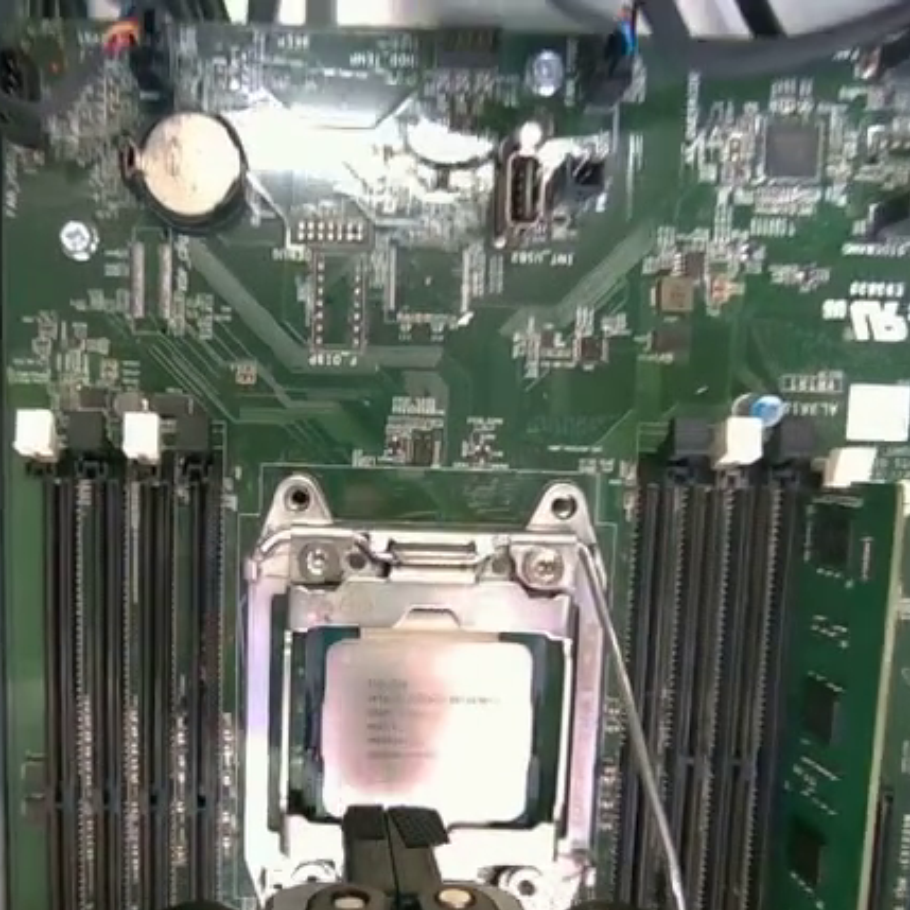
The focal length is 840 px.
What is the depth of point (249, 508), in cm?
17.9
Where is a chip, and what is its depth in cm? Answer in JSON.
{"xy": [792, 138], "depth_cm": 17.2}
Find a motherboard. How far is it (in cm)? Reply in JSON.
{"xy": [442, 359], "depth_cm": 17.7}
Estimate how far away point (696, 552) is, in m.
0.18
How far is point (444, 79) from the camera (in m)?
0.17
